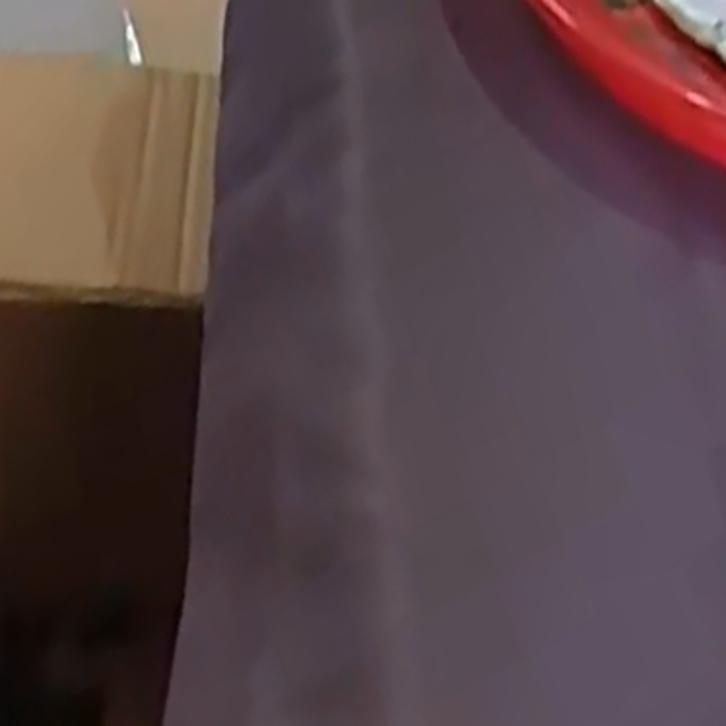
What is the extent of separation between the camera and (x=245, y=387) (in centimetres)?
42.9

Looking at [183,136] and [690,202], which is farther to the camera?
[183,136]

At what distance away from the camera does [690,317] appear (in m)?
0.414

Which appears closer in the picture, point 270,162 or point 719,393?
point 719,393

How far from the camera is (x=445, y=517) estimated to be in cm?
36.2

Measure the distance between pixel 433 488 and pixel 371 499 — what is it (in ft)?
0.050

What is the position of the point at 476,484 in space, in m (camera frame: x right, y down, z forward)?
(0.027, 0.029, 0.369)

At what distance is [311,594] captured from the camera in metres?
0.358

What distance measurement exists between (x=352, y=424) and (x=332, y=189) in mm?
81

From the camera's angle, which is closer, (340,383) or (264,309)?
(340,383)

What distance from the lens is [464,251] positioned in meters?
0.410

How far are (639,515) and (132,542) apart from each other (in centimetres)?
51.4

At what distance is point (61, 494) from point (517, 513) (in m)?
0.486

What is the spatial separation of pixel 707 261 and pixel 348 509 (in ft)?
0.432

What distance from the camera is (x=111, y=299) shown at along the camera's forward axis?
2.293ft

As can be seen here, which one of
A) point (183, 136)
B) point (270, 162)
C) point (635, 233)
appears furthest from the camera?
point (183, 136)

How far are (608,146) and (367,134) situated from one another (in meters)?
0.073

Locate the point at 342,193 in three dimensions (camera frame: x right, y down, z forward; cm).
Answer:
(-0.6, -4.8, 42.9)

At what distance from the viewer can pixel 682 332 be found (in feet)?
1.342

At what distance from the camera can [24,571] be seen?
0.841 metres

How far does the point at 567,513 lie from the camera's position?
36.8 centimetres

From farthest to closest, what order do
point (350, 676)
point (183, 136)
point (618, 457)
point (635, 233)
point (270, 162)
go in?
point (183, 136) > point (270, 162) > point (635, 233) > point (618, 457) > point (350, 676)

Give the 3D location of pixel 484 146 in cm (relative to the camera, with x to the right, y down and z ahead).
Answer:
(3.5, -6.2, 43.6)
